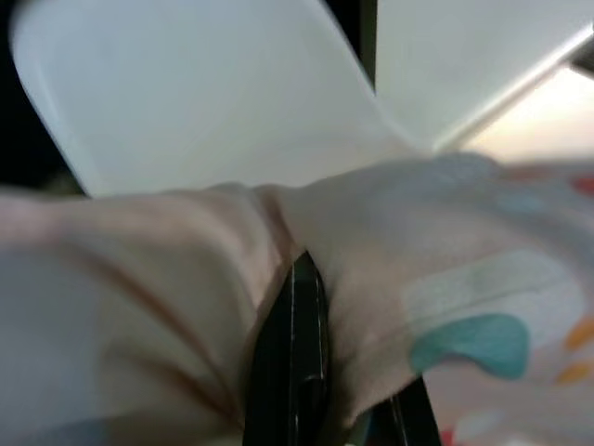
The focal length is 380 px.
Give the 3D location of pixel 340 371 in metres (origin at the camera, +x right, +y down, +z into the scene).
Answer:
(0.007, 0.028, 0.070)

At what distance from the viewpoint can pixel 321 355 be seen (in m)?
0.069

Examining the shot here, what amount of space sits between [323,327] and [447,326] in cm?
2.3

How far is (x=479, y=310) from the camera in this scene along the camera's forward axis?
0.068m

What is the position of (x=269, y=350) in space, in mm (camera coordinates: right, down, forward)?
(-6, 24, 71)

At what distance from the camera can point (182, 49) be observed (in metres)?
0.323

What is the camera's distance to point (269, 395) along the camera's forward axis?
0.065 metres

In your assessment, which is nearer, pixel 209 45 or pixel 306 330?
pixel 306 330

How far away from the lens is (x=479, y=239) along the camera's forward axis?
0.079 metres

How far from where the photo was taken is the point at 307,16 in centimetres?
37.5

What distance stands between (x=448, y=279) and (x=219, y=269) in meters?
0.055

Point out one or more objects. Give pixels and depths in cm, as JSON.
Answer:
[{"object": "pillow", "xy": [390, 279], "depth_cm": 7.6}]

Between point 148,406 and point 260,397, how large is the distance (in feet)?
0.099

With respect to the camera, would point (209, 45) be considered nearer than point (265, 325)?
No

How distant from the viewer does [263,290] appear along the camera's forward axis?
3.71 inches

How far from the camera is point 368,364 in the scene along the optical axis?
0.222 feet

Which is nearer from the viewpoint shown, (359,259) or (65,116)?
(359,259)
